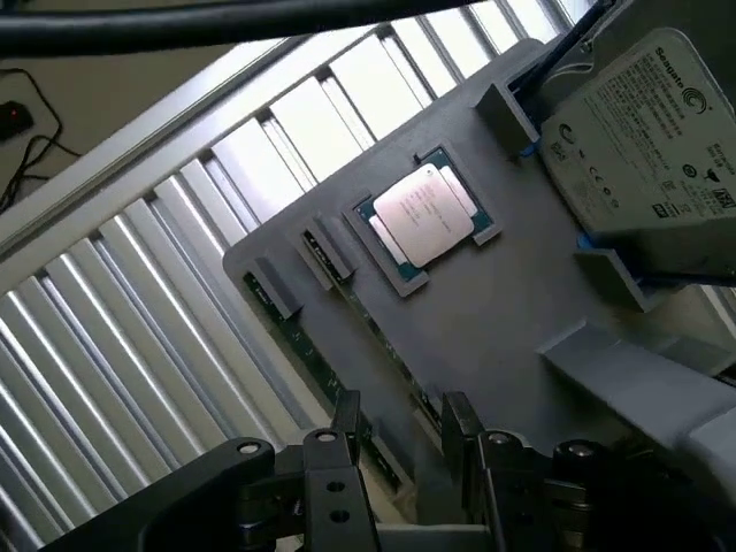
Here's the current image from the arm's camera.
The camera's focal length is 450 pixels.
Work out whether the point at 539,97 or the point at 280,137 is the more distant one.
The point at 280,137
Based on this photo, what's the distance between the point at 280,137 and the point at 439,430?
0.179 m
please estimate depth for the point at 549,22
0.239 m
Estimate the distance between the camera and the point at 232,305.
0.260 m
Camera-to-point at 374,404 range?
0.252 m
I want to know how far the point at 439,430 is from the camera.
0.228 m
